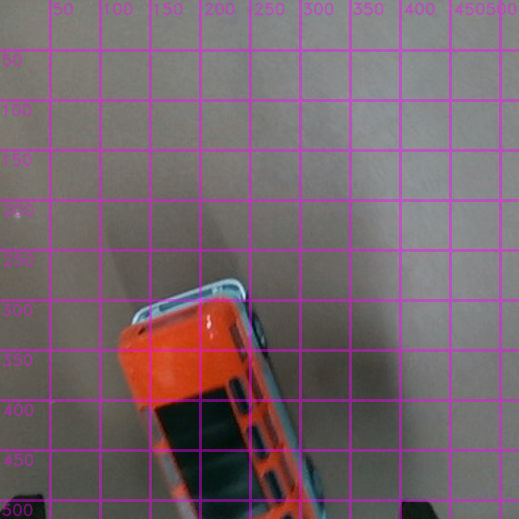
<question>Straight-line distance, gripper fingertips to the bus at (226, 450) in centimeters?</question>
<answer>4.9 centimetres</answer>
